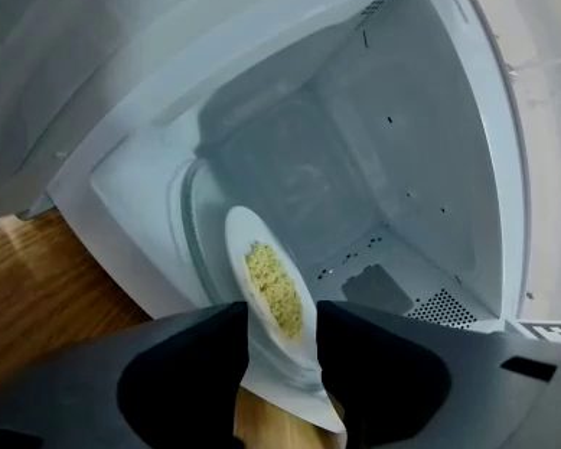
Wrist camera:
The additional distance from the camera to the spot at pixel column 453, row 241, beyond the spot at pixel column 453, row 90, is 11.6 centimeters.
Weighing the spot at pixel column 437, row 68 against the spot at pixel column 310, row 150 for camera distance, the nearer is the spot at pixel column 437, row 68.
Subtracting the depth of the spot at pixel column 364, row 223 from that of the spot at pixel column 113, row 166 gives -27.8 centimeters.
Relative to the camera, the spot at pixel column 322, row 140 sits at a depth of 31.2 centimeters.
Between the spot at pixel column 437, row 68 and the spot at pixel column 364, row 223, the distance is 30.5 centimeters.
